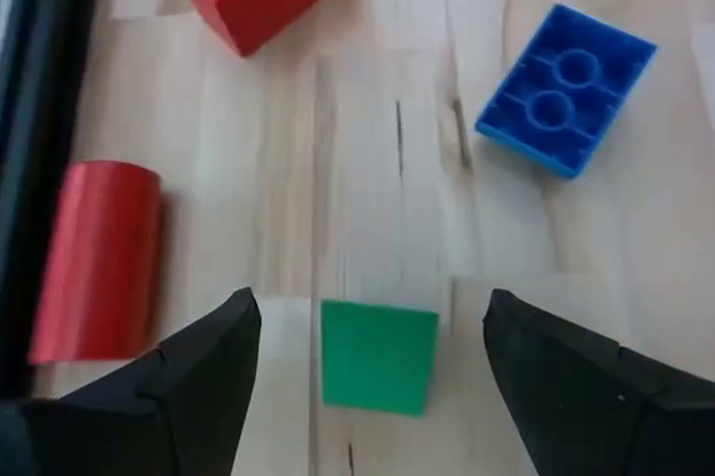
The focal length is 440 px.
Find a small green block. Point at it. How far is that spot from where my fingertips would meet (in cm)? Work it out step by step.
Where the fingertips would meet: pixel (370, 314), depth ≈ 11.0 cm
Small green block: pixel (378, 355), depth ≈ 11.7 cm
Ahead = object depth - fingertip depth = 11.7 - 11.0 = 0.7 cm
Right of the fingertips ≈ 0.3 cm
Down from the fingertips ≈ 1.2 cm
Distance = √(ahead² + right² + down²) = √(0.7² + 0.3² + 1.2²) = 1.4 cm
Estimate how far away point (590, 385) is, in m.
0.067
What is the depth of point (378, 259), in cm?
14.1
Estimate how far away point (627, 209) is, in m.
0.135
